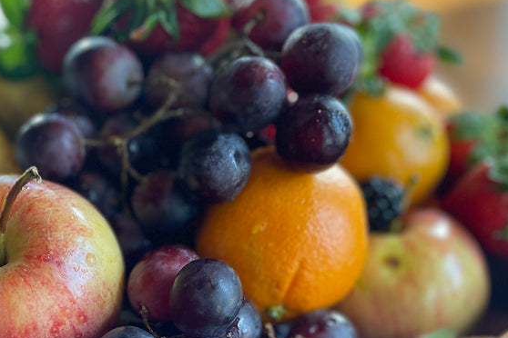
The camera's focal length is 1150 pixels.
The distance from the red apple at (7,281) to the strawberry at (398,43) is 236 mm.
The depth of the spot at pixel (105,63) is 425 mm.
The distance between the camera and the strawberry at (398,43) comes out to 512 mm.
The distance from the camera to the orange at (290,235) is 408 mm.
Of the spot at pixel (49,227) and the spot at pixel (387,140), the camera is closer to the spot at pixel (49,227).
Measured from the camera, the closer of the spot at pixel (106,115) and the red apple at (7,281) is the red apple at (7,281).
